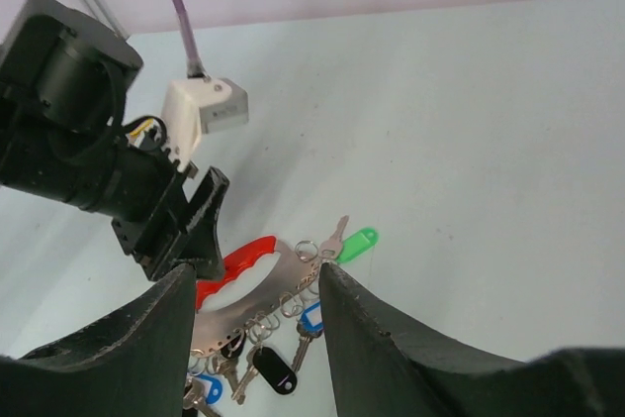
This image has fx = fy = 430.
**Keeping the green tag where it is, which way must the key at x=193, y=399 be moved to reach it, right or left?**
right

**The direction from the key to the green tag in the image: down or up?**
up

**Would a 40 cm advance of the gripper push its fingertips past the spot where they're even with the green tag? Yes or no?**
yes

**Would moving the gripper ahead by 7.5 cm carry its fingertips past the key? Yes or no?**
yes

